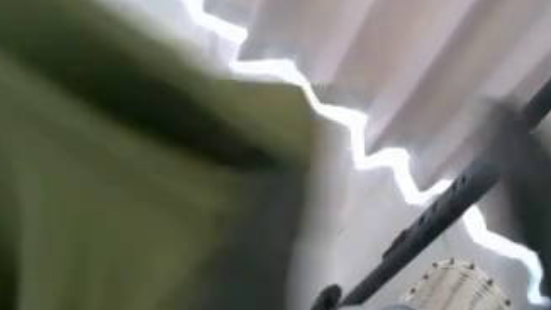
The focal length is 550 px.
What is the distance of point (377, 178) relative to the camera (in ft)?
4.708

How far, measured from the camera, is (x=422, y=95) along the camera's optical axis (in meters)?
1.282

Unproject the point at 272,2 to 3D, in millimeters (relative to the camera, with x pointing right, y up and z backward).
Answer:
(-6, 390, -1399)

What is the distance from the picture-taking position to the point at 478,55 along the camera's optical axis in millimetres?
1158

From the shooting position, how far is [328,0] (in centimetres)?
133.2

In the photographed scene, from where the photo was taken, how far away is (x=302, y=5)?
138.1 cm

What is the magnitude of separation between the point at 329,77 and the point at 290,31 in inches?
6.27

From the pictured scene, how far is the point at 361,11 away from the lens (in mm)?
1276

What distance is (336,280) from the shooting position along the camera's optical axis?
121.4cm

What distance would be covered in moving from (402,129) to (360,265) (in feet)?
1.188

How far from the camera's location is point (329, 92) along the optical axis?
146.3 cm

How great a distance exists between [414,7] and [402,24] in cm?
5.5

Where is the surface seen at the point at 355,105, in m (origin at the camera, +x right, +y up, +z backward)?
(0.216, 0.132, -1.457)

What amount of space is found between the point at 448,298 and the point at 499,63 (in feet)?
1.878

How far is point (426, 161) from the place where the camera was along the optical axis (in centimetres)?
137.7

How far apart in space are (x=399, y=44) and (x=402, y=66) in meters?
0.054

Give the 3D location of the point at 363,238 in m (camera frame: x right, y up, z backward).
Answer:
(0.213, -0.199, -1.308)
